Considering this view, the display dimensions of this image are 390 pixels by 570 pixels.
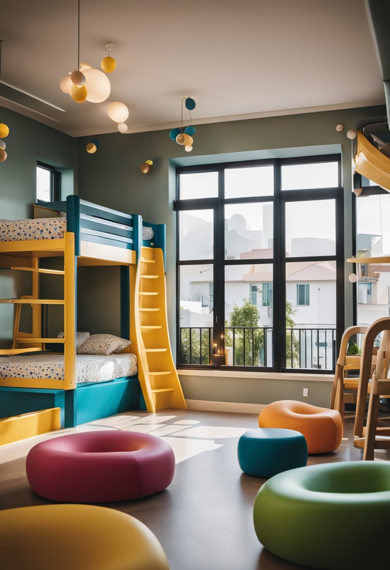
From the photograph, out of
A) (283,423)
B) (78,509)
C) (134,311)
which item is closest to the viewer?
(78,509)

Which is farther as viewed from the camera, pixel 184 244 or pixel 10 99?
pixel 184 244

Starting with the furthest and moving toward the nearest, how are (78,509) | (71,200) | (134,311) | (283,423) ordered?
1. (134,311)
2. (71,200)
3. (283,423)
4. (78,509)

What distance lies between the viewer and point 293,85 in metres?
5.57

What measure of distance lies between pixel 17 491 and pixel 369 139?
383 centimetres

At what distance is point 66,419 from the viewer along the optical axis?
5266 millimetres

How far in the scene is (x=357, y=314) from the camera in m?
6.15

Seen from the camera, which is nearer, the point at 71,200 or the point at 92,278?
the point at 71,200

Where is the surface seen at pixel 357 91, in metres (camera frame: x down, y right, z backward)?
(-2.09, 1.75, -5.71)

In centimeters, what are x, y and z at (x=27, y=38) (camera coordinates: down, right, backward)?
(-214, -146, -461)

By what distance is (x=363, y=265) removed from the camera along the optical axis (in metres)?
5.90

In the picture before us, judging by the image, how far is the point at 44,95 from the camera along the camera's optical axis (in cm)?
593

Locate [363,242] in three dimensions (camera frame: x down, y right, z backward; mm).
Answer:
(-492, 1949, -6160)

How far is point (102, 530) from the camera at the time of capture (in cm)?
200

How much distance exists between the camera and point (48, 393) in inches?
205

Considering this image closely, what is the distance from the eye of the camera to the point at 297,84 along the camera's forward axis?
555 centimetres

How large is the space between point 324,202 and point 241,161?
1205 millimetres

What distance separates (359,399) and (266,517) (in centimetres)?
152

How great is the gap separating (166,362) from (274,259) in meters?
1.86

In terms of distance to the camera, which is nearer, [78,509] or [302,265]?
[78,509]

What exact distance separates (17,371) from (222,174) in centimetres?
353

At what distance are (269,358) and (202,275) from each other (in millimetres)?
1373

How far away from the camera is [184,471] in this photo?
156 inches
